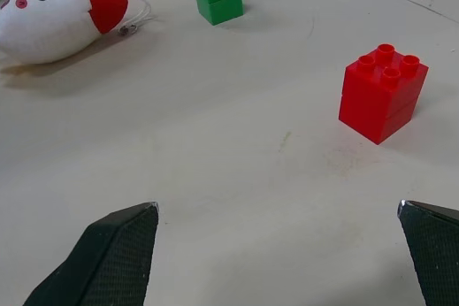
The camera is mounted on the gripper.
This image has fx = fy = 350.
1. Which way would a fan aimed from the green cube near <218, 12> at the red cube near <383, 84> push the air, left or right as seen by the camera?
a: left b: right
b
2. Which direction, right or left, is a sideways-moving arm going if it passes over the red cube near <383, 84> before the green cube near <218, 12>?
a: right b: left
b
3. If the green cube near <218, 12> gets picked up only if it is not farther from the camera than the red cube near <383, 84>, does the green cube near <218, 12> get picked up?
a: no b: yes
a
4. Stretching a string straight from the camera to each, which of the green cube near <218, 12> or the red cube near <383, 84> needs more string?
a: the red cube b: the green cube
b
